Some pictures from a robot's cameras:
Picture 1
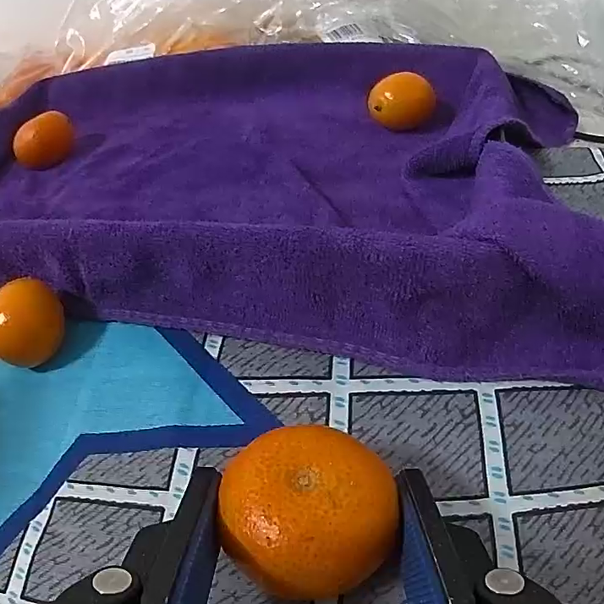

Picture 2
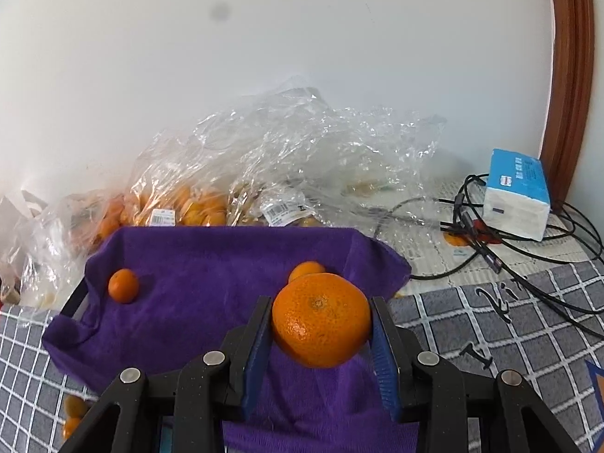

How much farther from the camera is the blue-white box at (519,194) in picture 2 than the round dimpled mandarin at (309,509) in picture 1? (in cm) 17.4 centimetres
